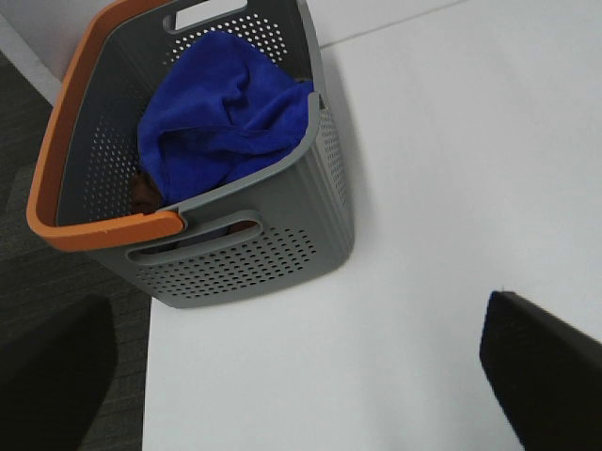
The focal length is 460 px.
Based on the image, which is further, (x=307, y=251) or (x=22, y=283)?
(x=22, y=283)

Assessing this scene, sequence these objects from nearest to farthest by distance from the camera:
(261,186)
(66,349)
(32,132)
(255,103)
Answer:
(66,349) → (261,186) → (255,103) → (32,132)

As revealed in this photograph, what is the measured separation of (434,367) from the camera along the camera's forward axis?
1.325ft

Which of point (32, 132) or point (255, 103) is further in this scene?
point (32, 132)

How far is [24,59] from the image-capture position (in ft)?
1.57

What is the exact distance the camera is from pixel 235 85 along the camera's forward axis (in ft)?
1.91

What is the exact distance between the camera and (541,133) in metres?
0.51

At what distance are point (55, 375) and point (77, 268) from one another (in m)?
1.61

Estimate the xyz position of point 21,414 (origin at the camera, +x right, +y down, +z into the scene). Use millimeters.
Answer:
(-48, 37, 81)

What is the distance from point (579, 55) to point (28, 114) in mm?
2287

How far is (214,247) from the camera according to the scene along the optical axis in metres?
0.39

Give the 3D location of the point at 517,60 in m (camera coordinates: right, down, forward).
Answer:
(0.269, -0.178, 0.576)

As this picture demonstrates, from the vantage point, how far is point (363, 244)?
49.2cm

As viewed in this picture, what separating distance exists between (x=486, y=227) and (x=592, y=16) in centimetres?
33.5

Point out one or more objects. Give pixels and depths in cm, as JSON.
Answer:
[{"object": "grey perforated basket", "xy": [254, 255], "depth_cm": 41.6}, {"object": "towel", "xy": [222, 114], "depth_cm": 54.5}]

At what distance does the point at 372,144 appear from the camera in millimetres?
568

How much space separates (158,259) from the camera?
396 millimetres

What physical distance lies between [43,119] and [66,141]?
75.88 inches
